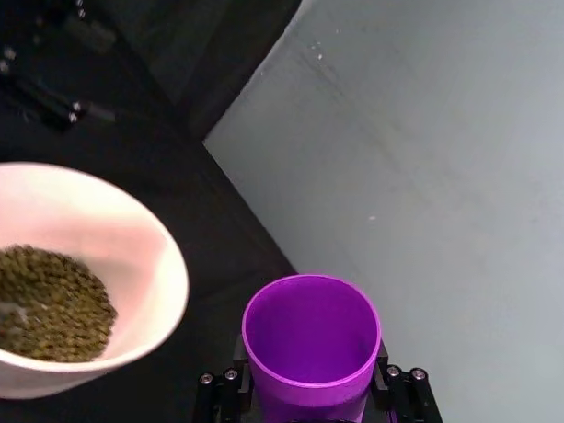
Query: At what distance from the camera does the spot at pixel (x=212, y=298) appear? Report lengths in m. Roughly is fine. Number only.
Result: 0.35
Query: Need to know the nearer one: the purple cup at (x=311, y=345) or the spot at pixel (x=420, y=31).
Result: purple cup at (x=311, y=345)
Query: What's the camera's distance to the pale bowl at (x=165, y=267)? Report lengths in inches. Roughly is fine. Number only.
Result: 10
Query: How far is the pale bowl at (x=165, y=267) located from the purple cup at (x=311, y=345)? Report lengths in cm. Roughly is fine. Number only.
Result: 13
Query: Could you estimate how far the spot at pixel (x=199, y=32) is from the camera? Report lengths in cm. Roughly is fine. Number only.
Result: 75
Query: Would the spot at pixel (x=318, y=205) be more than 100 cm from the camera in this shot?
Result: Nope.
